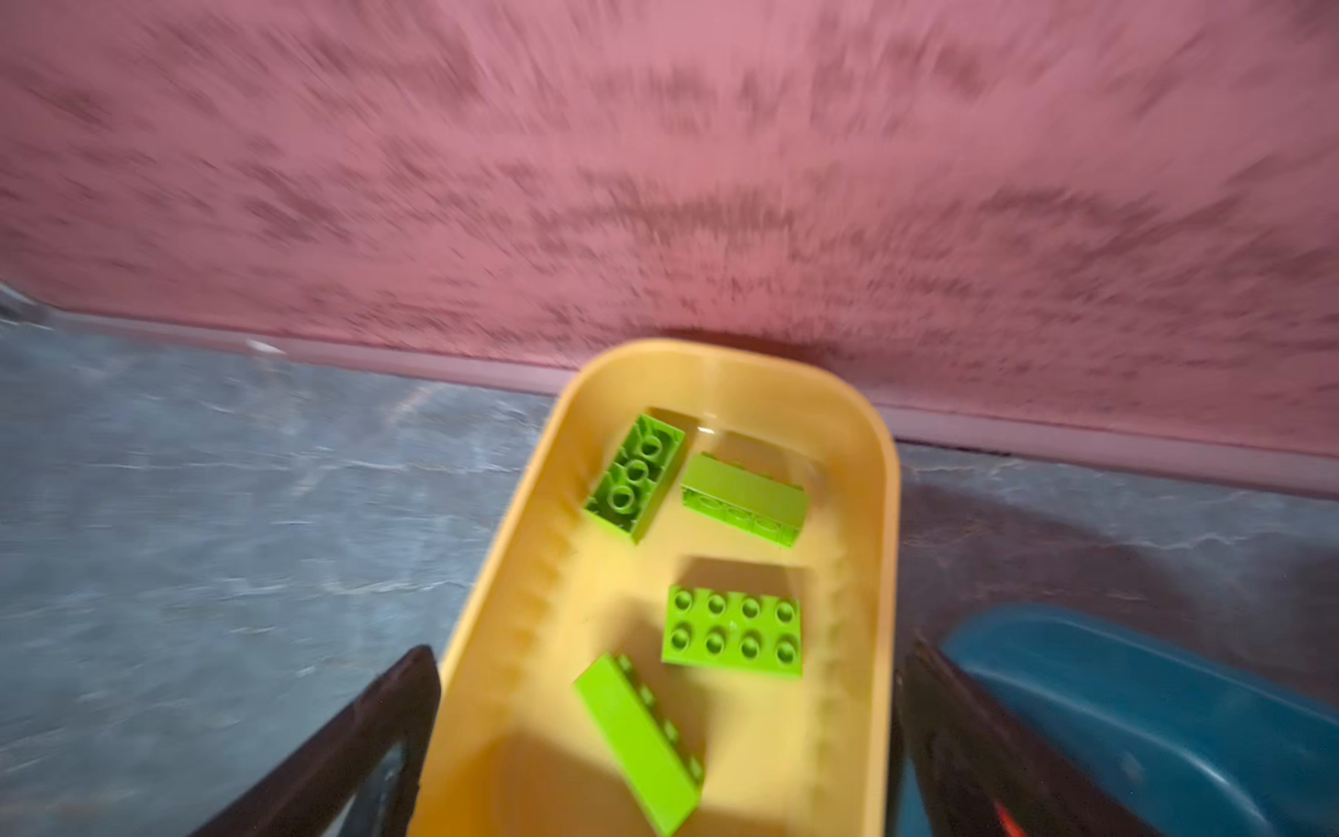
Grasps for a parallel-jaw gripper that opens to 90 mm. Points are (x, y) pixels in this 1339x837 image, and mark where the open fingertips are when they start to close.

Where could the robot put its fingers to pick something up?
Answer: [[729, 700], [733, 575]]

